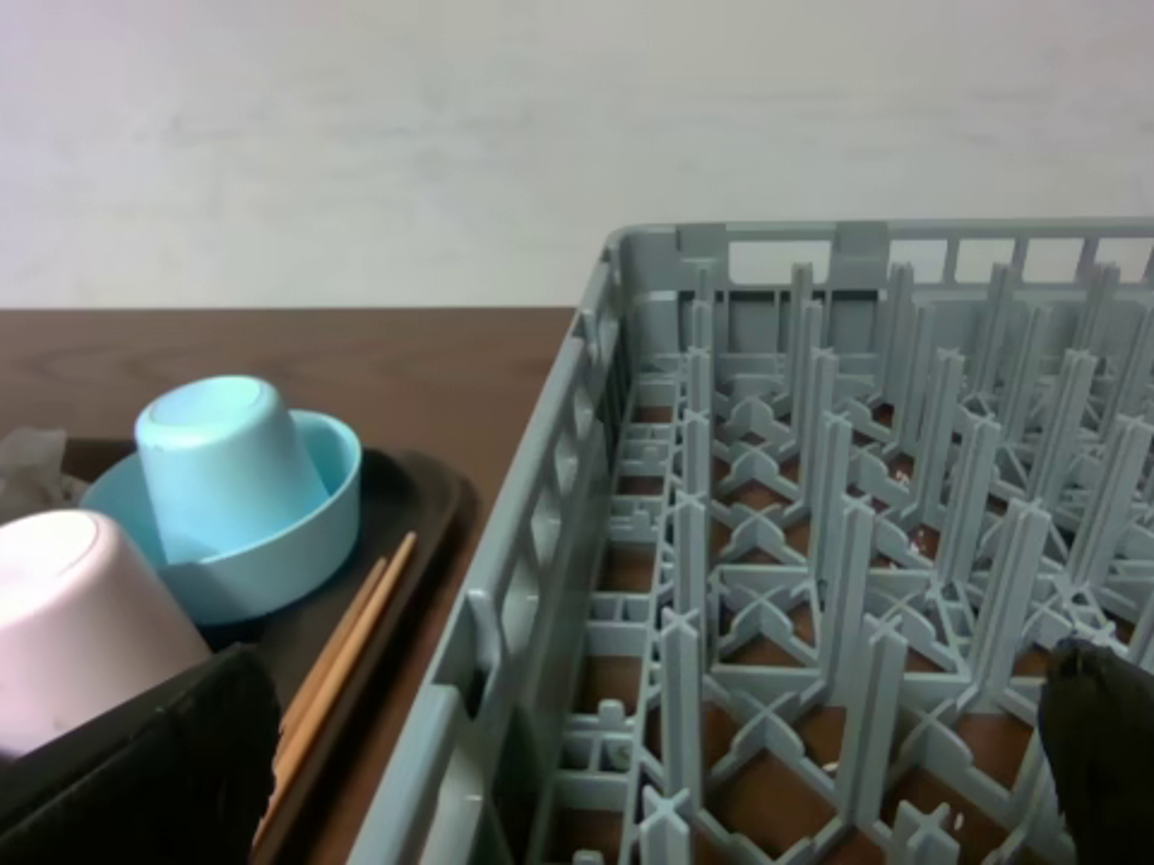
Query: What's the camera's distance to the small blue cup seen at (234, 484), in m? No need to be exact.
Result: ~0.31 m.
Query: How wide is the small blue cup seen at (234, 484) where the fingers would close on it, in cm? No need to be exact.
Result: ~6 cm.
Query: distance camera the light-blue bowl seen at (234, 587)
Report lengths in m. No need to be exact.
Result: ~0.32 m.
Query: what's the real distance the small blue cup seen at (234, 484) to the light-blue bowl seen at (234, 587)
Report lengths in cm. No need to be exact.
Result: ~5 cm.
